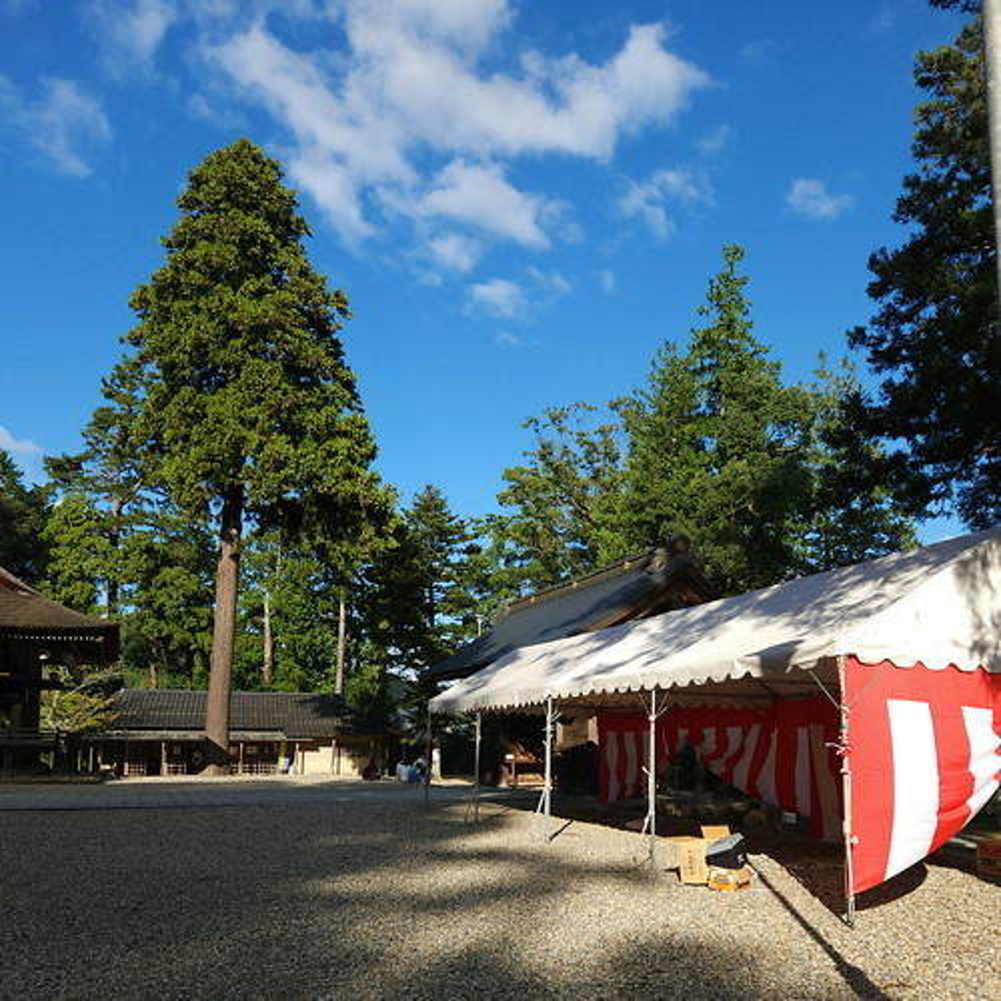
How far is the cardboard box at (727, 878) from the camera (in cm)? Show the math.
Endpoints: (707, 879), (752, 879)
True size ≈ 42.8 cm
Apparent size = 752 - 707 = 45 px
Focal length ≈ 860 px
Distance = focal length * true size / apparent size = 860 * 42.8 / 45 = 818.0 cm
